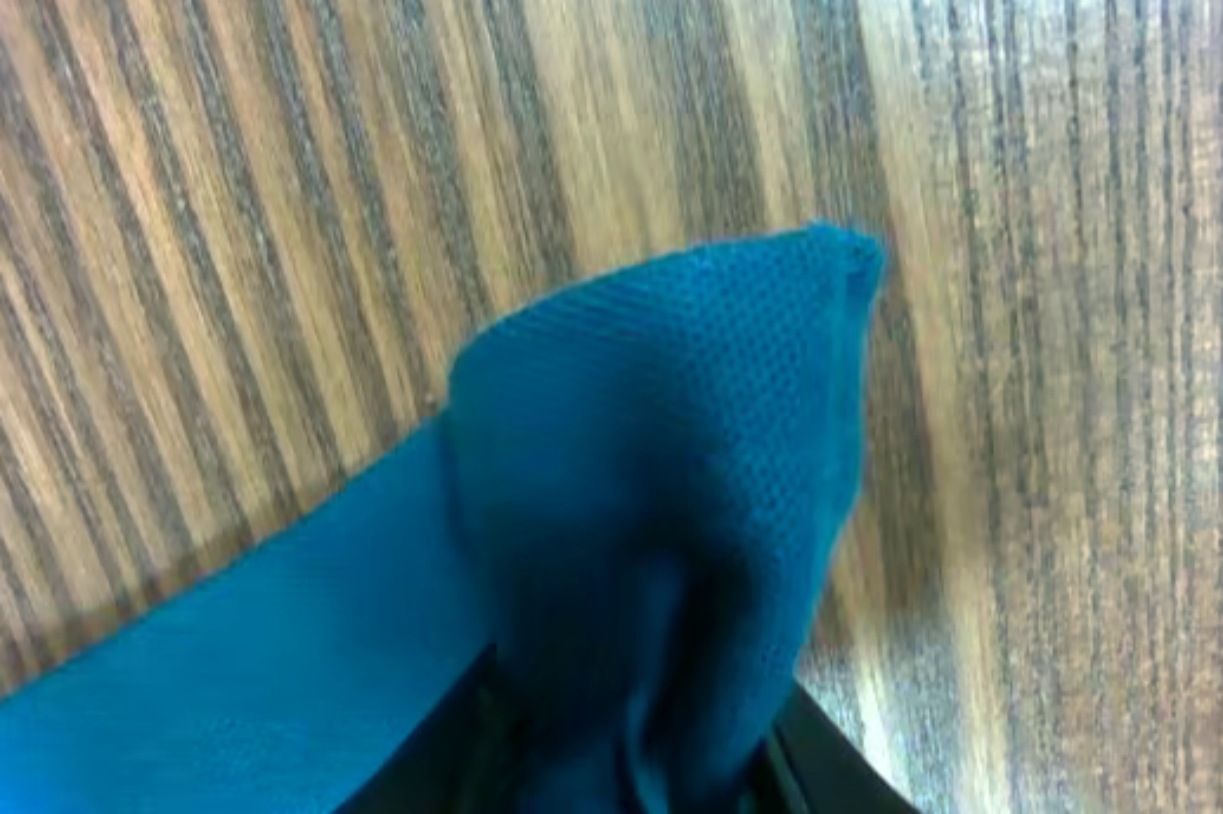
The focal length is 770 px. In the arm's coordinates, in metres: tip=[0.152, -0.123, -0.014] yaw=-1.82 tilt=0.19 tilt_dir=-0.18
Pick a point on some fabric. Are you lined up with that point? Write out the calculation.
Fabric: at (592, 526)
Where the gripper would land: (640, 655)
Error right in the picture: about -0.005 m
Error up in the picture: about 0.024 m
Picture right, in the arm's axes = (cos(yaw), sin(yaw)) = (cos(-1.82), sin(-1.82)) = (-0.247, -0.969)
Picture up, in the arm's axes = (-sin(yaw), cos(yaw)) = (0.969, -0.247)
Move = error right * picture right + error up * picture up = -0.005 * (-0.247, -0.969) + 0.024 * (0.969, -0.247) = (0.024, -0.001) m
Target = tip + move = (0.152, -0.123) + (0.024, -0.001) = (0.176, -0.124) m
Distance to move = sqrt(0.024^2 + (-0.001)^2) = 0.024 m
Lined up (within 0.02 m)? 0.024 >= 0.02, so no
